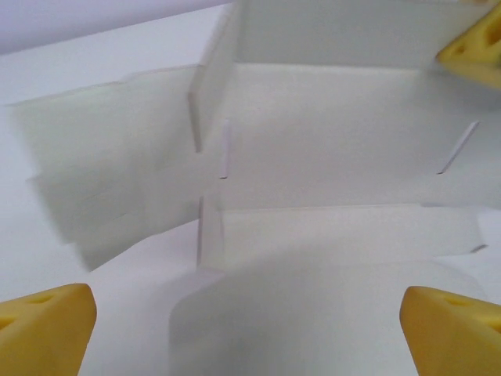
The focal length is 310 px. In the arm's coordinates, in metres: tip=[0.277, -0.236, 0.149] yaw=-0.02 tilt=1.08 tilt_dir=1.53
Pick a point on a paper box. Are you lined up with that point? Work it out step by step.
Paper box: at (329, 150)
Going straight down, the gripper lands at: (246, 358)
Error right in the picture ≈ 0.051 m
Error up in the picture ≈ 0.109 m
Picture right, in the arm's axes = (cos(yaw), sin(yaw)) = (cos(-0.02), sin(-0.02)) = (1.000, -0.020)
Picture up, in the arm's axes = (-sin(yaw), cos(yaw)) = (0.020, 1.000)
Move = error right · picture right + error up · picture up = 0.051 · (1.000, -0.020) + 0.109 · (0.020, 1.000) = (0.053, 0.108) m
New position = tip + move = (0.277, -0.236) + (0.053, 0.108) = (0.330, -0.128) m
Length of the move = √(0.053² + 0.108²) = 0.120 m
Lined up (within 0.02 m)? 0.120 ≥ 0.02, so no
